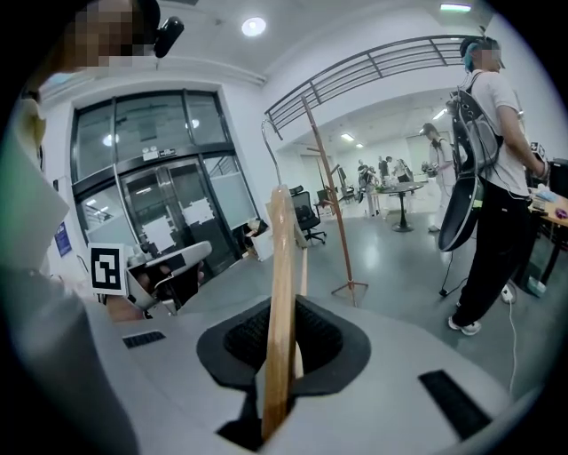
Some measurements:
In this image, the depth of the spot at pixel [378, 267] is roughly 1.49 m.
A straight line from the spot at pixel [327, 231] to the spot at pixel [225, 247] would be 2.44 m long.
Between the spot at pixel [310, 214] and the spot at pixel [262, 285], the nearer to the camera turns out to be the spot at pixel [262, 285].
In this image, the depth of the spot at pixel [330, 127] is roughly 3.01 m.
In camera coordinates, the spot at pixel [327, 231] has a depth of 3.14 m.
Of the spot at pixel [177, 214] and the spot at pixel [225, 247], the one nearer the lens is the spot at pixel [177, 214].
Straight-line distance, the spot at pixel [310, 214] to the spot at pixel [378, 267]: 1.76 m.
